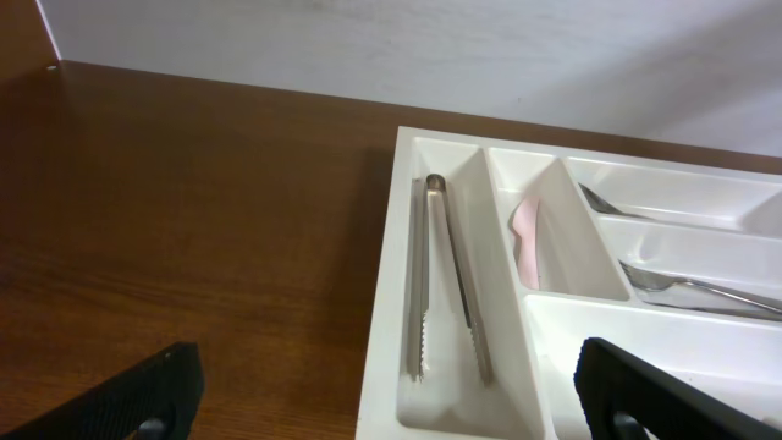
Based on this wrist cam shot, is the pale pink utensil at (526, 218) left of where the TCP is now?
nope
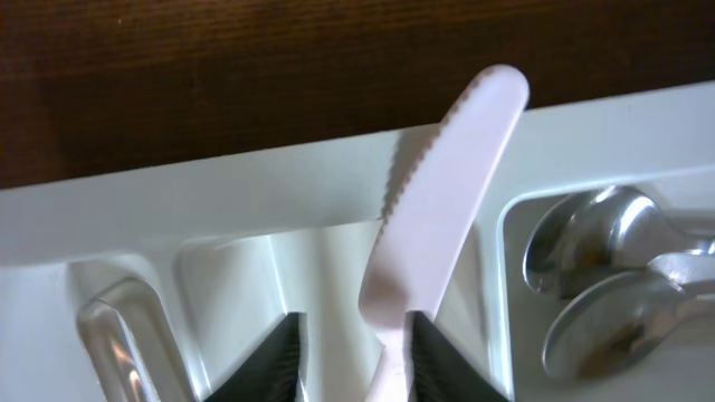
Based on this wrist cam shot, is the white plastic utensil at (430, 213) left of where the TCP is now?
nope
